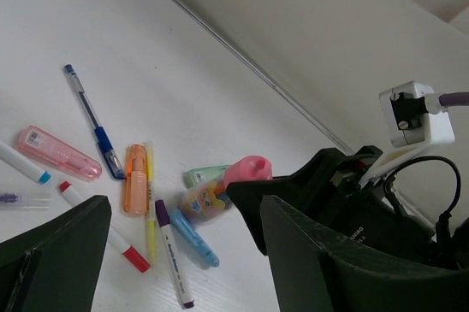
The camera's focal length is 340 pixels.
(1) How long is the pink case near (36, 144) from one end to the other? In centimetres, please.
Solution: 8.4 cm
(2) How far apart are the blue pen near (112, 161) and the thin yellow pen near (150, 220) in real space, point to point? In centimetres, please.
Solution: 7.8 cm
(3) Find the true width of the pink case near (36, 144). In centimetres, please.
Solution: 2.5 cm
